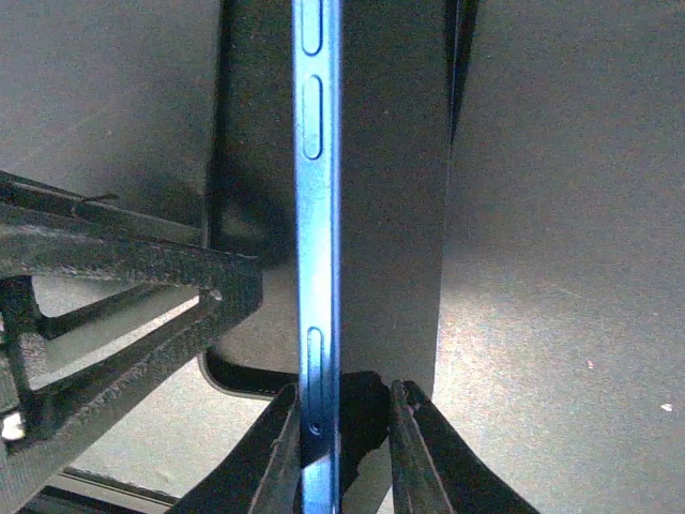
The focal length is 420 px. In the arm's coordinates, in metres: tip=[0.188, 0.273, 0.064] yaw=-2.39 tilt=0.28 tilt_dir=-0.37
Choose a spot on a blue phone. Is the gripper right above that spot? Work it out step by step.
Blue phone: at (317, 38)
Spot straight below the gripper: (350, 404)
Offset right in the picture ~ -0.003 m
Offset up in the picture ~ 0.074 m
Picture right, in the arm's axes = (cos(yaw), sin(yaw)) = (cos(-2.39), sin(-2.39)) = (-0.731, -0.683)
Picture up, in the arm's axes = (-sin(yaw), cos(yaw)) = (0.683, -0.731)
Move = offset right * picture right + offset up * picture up = -0.003 * (-0.731, -0.683) + 0.074 * (0.683, -0.731) = (0.053, -0.052) m
Target = tip + move = (0.188, 0.273) + (0.053, -0.052) = (0.241, 0.221) m
Length of the move = sqrt(0.053**2 + (-0.052)**2) = 0.074 m
Lined up (within 0.02 m)? 0.074 >= 0.02, so no
